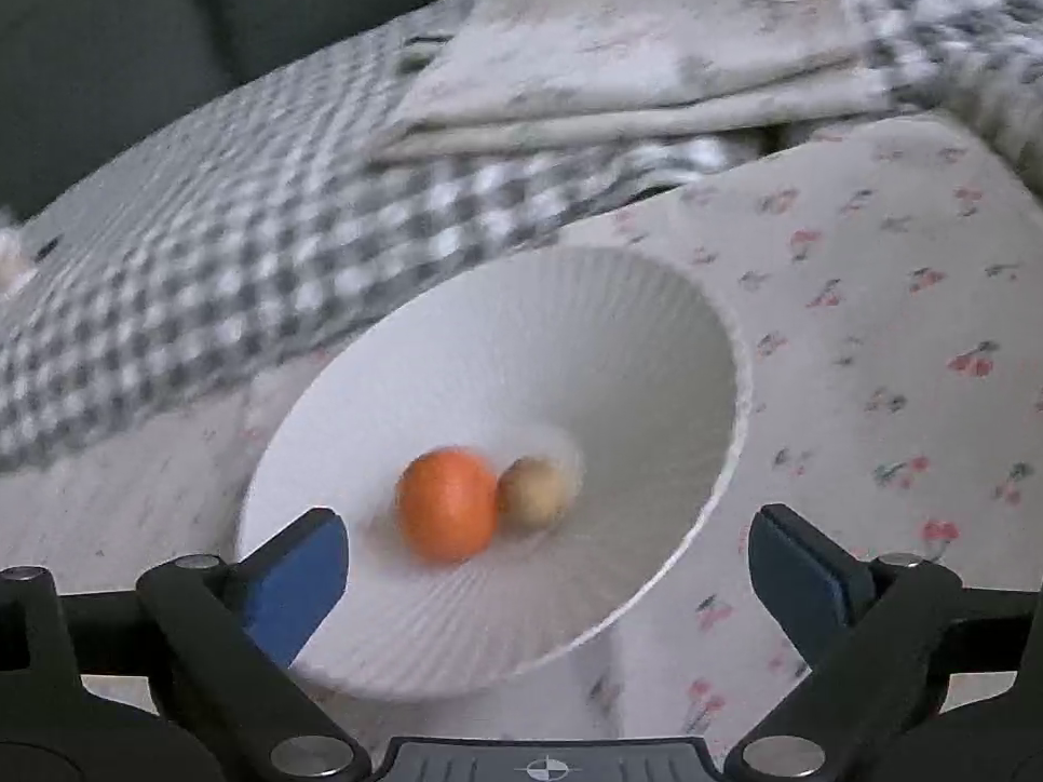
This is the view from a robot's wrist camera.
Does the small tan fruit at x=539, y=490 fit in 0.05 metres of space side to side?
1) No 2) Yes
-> 2
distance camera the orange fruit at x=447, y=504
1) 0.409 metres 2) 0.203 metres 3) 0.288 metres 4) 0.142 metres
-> 3
